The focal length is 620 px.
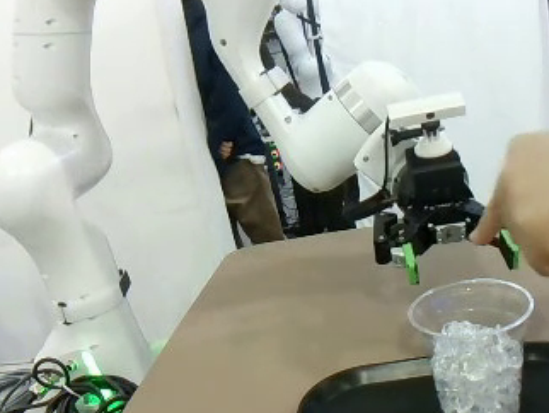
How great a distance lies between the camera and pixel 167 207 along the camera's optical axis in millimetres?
1996

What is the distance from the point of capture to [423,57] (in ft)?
7.532

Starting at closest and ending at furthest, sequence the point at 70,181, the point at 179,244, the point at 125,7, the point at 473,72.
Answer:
the point at 70,181
the point at 125,7
the point at 179,244
the point at 473,72

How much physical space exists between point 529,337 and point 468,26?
1.943 metres

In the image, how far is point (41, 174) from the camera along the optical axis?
2.482ft

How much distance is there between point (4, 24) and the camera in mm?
1910

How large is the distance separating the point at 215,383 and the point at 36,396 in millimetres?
395

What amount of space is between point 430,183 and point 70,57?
50.5cm

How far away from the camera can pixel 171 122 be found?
191.6 cm

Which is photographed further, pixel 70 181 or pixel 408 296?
pixel 70 181

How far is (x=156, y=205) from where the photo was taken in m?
2.000

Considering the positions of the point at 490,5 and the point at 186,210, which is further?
the point at 490,5

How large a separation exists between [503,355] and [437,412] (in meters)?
0.093

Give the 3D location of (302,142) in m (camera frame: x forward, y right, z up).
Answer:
(0.719, 0.031, 0.075)

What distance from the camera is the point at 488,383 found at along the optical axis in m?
0.395

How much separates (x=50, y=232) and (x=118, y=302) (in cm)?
15.4

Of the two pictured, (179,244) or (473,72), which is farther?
(473,72)

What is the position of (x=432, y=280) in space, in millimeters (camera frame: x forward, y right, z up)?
(702, 183, -85)

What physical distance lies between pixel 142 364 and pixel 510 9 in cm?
195.4

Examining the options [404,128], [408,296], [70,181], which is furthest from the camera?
[70,181]

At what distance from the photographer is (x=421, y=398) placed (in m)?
0.482

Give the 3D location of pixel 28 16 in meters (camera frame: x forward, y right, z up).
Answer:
(0.758, -0.328, 0.255)

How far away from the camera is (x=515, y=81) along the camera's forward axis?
7.405ft
